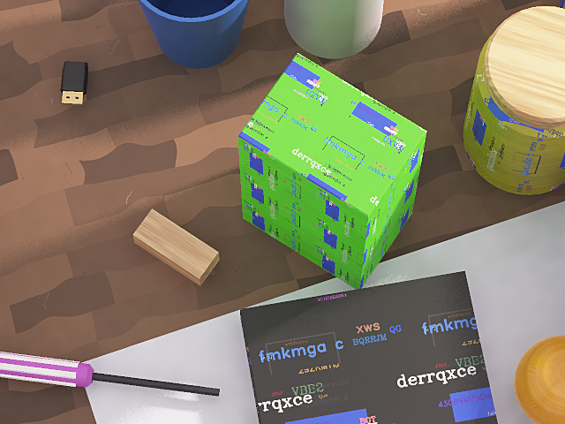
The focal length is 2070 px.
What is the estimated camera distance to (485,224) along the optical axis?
4.582 feet

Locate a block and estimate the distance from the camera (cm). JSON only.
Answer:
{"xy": [176, 247], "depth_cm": 137.3}

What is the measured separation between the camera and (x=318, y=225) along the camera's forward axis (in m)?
1.31

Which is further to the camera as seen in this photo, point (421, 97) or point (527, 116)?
point (421, 97)

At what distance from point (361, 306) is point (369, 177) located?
5.51 inches

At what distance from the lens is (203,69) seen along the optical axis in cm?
143.4

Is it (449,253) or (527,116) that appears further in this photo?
(449,253)

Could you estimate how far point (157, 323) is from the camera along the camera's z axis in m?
1.38

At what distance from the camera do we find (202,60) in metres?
1.42

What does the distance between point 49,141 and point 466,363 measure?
0.32m

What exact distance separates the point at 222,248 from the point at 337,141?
175 millimetres

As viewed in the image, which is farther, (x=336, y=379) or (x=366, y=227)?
(x=336, y=379)

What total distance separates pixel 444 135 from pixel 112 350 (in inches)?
10.63

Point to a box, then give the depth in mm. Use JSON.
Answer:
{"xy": [329, 170], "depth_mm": 1242}

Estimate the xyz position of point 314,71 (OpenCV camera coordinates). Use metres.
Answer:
(0.020, -0.085, 1.263)

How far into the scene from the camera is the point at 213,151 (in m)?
1.41

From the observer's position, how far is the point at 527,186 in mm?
1382

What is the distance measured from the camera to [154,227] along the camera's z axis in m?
1.38

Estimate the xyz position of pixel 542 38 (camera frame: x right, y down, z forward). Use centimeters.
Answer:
(16.3, -10.9, 129.5)
